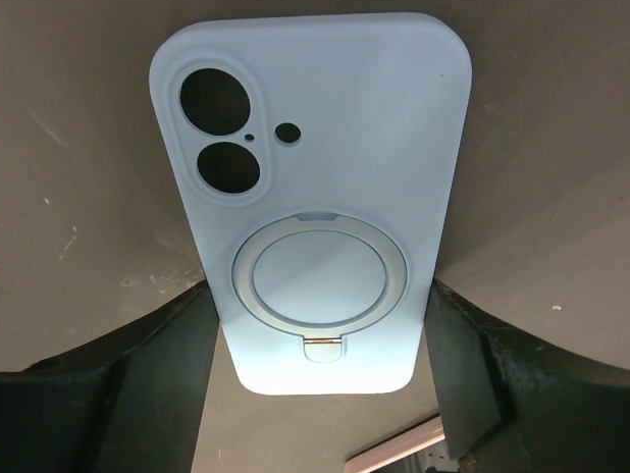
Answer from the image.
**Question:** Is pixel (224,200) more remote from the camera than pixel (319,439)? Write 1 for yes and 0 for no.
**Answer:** 0

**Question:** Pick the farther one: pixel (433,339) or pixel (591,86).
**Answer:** Pixel (433,339)

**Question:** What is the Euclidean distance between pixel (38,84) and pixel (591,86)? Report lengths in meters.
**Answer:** About 0.142 metres

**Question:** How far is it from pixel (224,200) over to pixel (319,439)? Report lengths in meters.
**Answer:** About 0.181 metres

